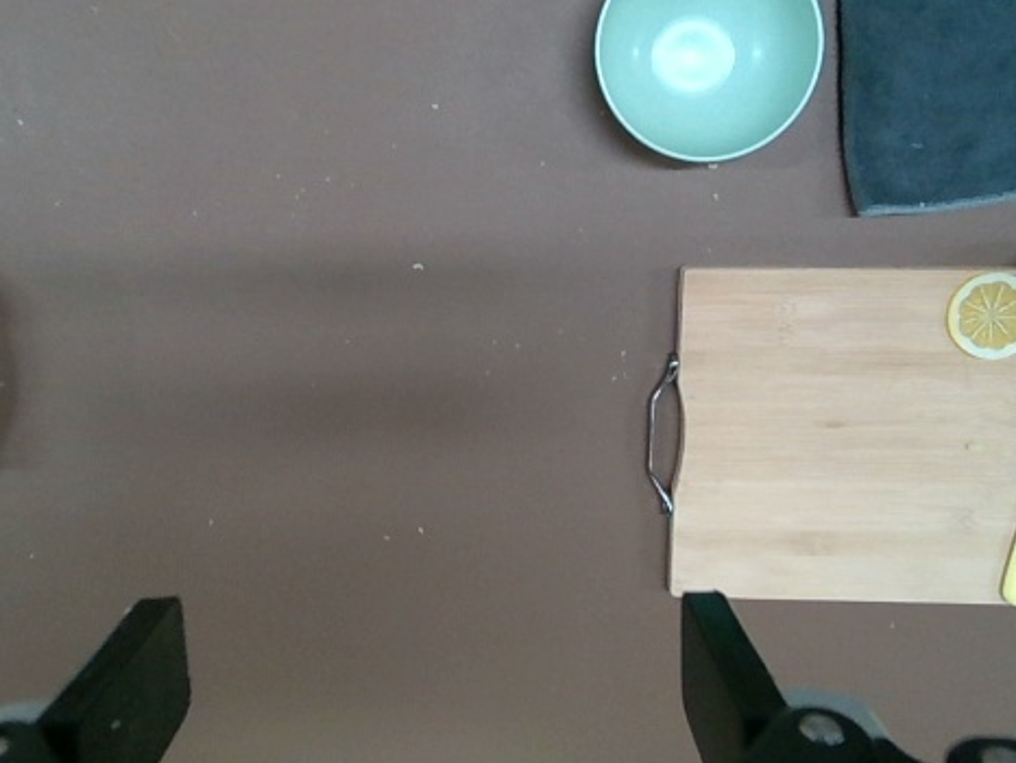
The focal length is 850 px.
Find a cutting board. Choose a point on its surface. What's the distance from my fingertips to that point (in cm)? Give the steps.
Where the fingertips would meet: at (435, 607), depth ≈ 16.4 cm
Cutting board: at (857, 454), depth ≈ 58.0 cm
Forward = object depth − fingertip depth = 58.0 − 16.4 = 41.6 cm
Right of the fingertips ≈ 26.4 cm
Down from the fingertips ≈ 4.7 cm
Straight-line distance = √(forward² + right² + down²) = √(41.6² + 26.4² + 4.7²) = 49.5 cm
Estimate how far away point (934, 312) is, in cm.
56.1
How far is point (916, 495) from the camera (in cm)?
58.3
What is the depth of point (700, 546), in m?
0.598
